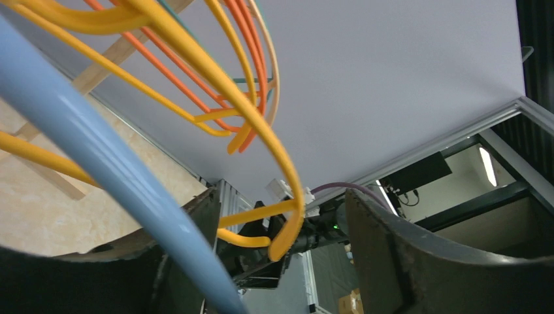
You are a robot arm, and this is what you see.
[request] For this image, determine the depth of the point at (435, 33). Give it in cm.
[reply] 69.5 cm
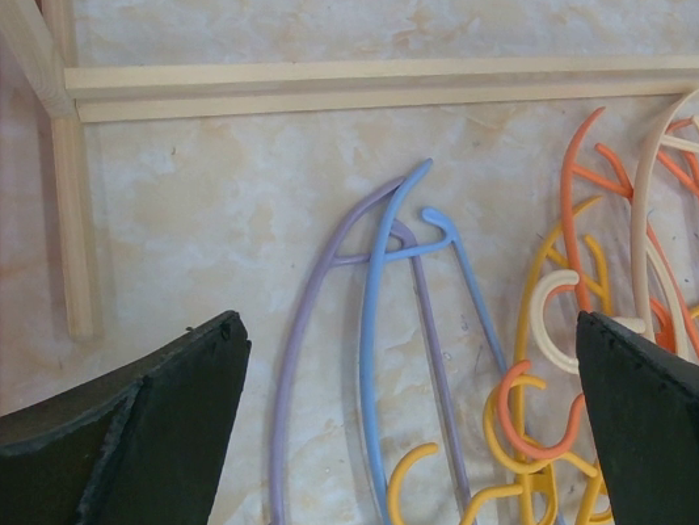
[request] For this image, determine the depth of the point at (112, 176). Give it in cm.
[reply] 35.5 cm
